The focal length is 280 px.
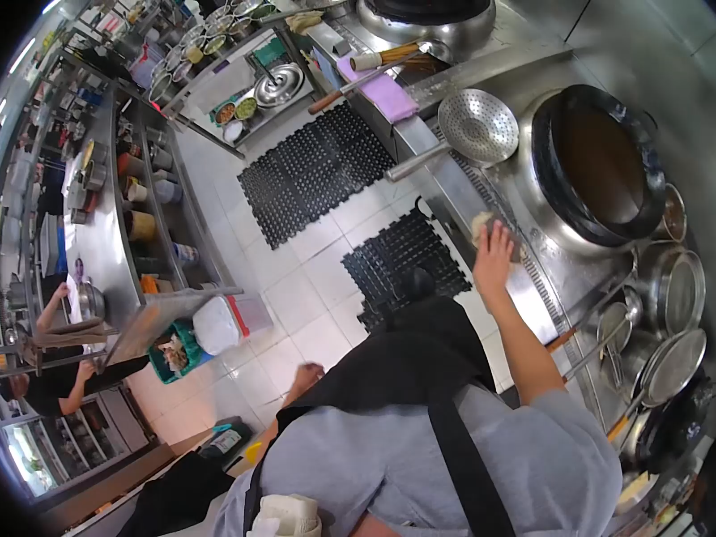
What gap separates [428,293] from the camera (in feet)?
4.208

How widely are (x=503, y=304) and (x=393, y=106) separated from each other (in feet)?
1.886

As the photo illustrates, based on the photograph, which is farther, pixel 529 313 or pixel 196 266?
pixel 196 266

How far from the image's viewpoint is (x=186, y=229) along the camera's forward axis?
147.1 centimetres

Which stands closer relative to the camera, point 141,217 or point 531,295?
point 531,295

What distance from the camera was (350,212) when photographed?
4.701ft

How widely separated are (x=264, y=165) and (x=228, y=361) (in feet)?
4.064

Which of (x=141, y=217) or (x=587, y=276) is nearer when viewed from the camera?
(x=587, y=276)

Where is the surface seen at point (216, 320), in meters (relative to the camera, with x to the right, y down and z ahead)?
(-0.688, 0.248, 1.190)

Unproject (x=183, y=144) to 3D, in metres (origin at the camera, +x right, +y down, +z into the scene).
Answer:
(-1.339, -0.920, 1.612)

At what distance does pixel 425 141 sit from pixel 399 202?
754 millimetres

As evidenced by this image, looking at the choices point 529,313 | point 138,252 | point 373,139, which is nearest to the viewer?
point 529,313

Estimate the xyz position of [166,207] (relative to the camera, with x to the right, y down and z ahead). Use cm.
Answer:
(-123.5, -38.4, 140.9)

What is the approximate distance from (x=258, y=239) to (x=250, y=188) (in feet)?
1.070

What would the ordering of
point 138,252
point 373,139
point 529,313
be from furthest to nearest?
point 373,139
point 138,252
point 529,313

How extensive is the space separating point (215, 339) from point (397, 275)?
3.222ft

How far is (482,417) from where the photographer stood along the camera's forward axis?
0.225m

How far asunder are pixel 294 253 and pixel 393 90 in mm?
1035

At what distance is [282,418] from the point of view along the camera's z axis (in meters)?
0.311

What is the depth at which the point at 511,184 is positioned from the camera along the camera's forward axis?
2.166ft

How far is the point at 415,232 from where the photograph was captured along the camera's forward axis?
1.378 metres

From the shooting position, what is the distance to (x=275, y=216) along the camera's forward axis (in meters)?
1.511

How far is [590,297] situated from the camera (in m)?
0.610
